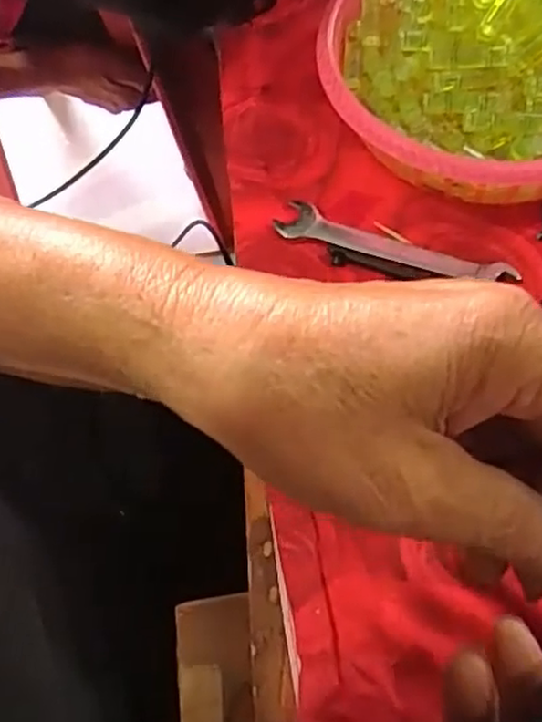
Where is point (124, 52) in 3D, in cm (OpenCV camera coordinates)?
(-13.6, -29.0, 62.1)

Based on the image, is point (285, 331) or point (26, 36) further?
point (26, 36)

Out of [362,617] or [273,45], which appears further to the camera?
[273,45]

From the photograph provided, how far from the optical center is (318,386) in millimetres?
160

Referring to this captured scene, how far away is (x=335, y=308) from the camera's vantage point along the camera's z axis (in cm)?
16.8

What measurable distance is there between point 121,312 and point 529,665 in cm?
16.7

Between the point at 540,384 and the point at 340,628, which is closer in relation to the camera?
the point at 540,384

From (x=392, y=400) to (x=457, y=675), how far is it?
0.10m

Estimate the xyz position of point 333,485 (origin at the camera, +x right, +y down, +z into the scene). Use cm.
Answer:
(1.5, 2.9, 16.4)

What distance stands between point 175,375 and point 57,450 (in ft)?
0.76

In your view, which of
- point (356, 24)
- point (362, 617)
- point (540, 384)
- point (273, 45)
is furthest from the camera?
point (273, 45)

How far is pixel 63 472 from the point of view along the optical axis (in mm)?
371

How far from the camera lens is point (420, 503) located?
0.16 metres

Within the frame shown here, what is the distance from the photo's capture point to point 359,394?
0.16m

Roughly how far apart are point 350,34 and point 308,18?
70 millimetres

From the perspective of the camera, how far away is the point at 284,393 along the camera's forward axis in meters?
0.16

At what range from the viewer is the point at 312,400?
16.0cm

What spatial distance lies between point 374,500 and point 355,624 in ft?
0.40

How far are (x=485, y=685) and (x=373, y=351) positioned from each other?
0.372ft

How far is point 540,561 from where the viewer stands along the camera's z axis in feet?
0.59

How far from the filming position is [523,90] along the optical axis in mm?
307

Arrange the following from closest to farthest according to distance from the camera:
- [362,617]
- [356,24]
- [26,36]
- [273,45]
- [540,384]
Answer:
[540,384]
[362,617]
[356,24]
[273,45]
[26,36]

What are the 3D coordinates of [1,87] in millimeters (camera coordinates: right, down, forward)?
(-251, -257, 629)
